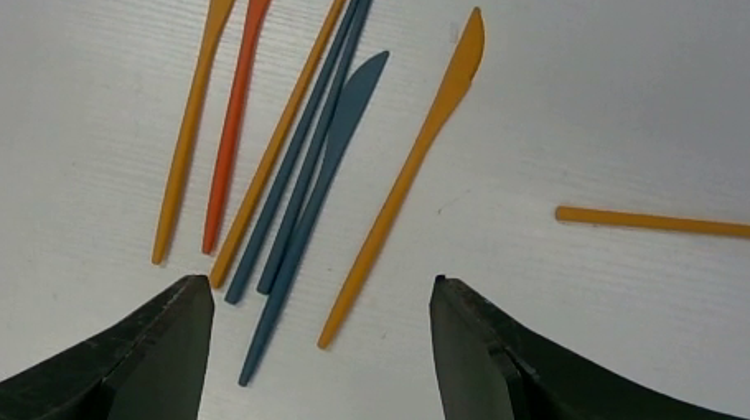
Since the lone orange handle seen at (701, 224) won't move, the red knife seen at (239, 91) must go to the right in the image to meet it.
Toward the red knife seen at (239, 91), the lone orange handle seen at (701, 224) must move in the image in this vertical direction: up.
